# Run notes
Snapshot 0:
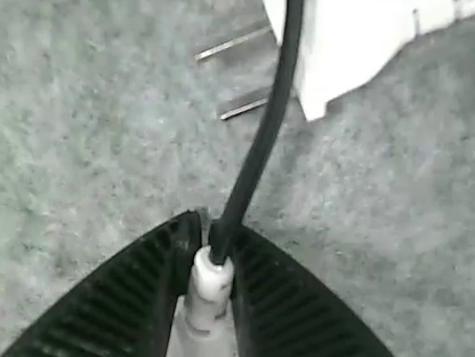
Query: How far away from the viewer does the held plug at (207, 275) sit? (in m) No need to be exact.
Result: Roughly 0.11 m.
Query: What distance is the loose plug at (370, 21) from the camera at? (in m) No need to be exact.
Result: Roughly 0.09 m.
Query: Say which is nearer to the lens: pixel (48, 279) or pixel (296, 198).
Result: Pixel (296, 198).
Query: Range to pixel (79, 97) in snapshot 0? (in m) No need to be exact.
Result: Roughly 0.11 m.
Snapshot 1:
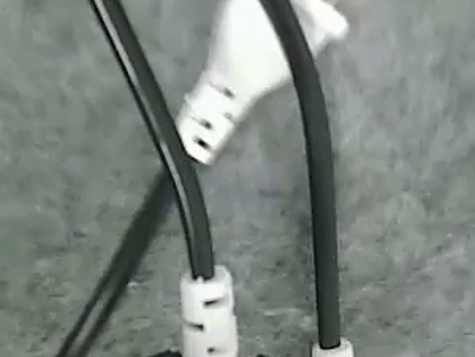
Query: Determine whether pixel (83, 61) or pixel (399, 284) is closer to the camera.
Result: Pixel (83, 61).
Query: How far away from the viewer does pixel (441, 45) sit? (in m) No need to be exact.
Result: Roughly 0.16 m.
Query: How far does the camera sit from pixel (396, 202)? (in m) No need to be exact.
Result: Roughly 0.17 m.
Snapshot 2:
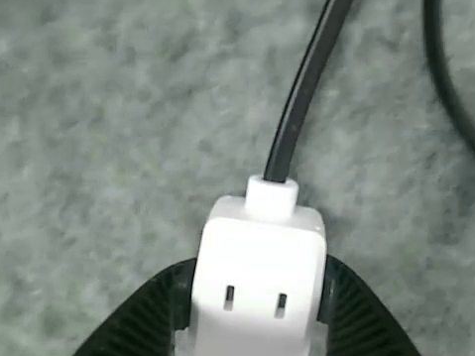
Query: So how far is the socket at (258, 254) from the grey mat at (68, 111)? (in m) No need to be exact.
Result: Roughly 0.06 m.
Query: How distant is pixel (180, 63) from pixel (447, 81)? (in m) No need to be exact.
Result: Roughly 0.06 m.
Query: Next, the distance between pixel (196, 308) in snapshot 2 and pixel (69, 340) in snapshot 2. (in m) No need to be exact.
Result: Roughly 0.06 m.
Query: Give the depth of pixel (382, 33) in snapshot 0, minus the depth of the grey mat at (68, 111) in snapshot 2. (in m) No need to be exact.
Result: -0.03 m.
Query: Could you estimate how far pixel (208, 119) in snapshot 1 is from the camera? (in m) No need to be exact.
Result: Roughly 0.15 m.
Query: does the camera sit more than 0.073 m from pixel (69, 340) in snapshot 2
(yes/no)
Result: Yes.
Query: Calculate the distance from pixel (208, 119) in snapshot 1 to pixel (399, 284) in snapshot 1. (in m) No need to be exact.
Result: Roughly 0.07 m.
